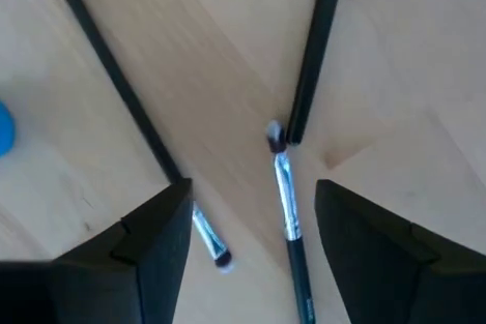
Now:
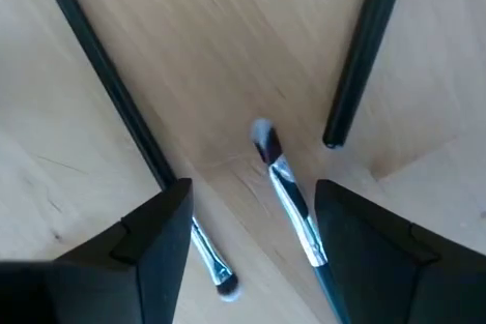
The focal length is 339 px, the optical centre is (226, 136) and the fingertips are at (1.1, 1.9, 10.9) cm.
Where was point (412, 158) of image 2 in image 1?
[354, 152]
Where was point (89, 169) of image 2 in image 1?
[114, 171]
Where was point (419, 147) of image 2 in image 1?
[357, 142]
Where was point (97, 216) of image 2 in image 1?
[120, 209]
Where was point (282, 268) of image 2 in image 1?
[265, 245]
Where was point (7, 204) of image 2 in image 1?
[50, 203]
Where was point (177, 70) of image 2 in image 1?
[175, 88]
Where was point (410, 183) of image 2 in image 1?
[354, 170]
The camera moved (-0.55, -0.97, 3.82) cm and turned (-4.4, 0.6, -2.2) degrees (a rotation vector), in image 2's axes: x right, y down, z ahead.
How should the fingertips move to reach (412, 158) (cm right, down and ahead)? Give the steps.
Match in image 1: (354, 152)
Lens distortion: small
With the camera's turn undone = (354, 152) rotated by (4.4, -0.6, 2.2) degrees = (350, 131)
Parallax in x = 350 - 412 = -62 px
Pixels from centre = 350 - 226 = 124 px
Depth = (focal length * move right - pixels from centre * move ahead) / parallax = (339 * (-0.55) - 124 * 3.82) / (-62) = (-186.45 - 473.68) / (-62) = -660.13 / (-62) = 10.6 cm
Right of the camera = (x - centre x) * depth / focal length = (412 - 226) * 10.6 / 339 = 5.8 cm
Down from the camera = (y - centre y) * depth / focal length = (158 - 136) * 10.6 / 339 = 0.7 cm
Offset = (right, down, depth) - fingertips = (5.8, 0.7, 10.6) - (1.1, 1.9, 10.9) = (4.7, -1.2, -0.3) cm
If I closed now, would that point be between the fingertips? maybe
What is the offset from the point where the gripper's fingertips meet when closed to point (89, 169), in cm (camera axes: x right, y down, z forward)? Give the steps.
Match in image 1: (114, 171)
Lens distortion: small
With the camera's turn undone = (114, 171) rotated by (4.4, -0.6, 2.2) degrees = (110, 141)
Parallax in y = 141 - 169 = -28 px
Pixels from centre = 141 - 136 = 5 px
Depth = (focal length * move down - pixels from centre * move ahead) / parallax = (339 * (-0.97) - 5 * 3.82) / (-28) = (-328.83 - 19.1) / (-28) = -347.93 / (-28) = 12.4 cm
Right of the camera = (x - centre x) * depth / focal length = (89 - 226) * 12.4 / 339 = -5.0 cm
Down from the camera = (y - centre y) * depth / focal length = (169 - 136) * 12.4 / 339 = 1.2 cm
Offset = (right, down, depth) - fingertips = (-5.0, 1.2, 12.4) - (1.1, 1.9, 10.9) = (-6.1, -0.7, 1.5) cm
If I closed now, would that point be between the fingertips? no
